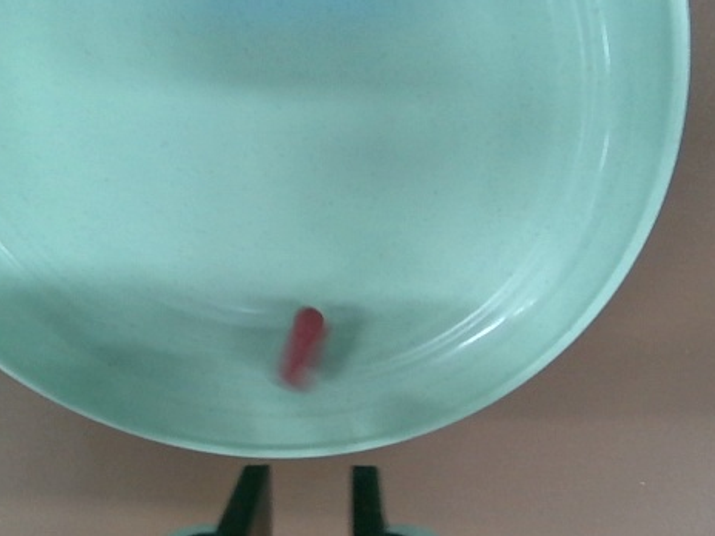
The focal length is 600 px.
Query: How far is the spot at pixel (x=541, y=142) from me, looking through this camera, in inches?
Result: About 6.0 in.
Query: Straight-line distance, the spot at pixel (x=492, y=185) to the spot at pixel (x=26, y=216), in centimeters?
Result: About 12.9 cm.
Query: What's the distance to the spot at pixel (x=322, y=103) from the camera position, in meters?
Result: About 0.152 m.
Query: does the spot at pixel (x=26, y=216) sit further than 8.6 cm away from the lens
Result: Yes.
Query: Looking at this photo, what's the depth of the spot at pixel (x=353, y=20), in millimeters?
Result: About 141 mm.
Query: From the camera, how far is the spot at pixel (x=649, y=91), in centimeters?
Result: About 13.2 cm.
